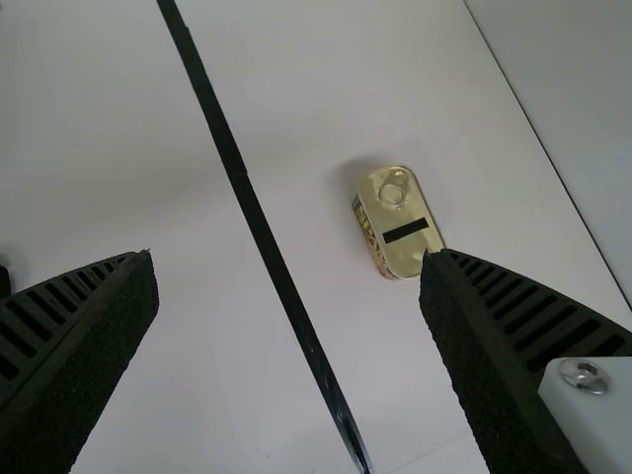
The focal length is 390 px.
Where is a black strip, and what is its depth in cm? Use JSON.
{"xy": [405, 231], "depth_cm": 34.1}
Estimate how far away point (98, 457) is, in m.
0.337
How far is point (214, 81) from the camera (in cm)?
40.4
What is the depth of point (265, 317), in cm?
36.6
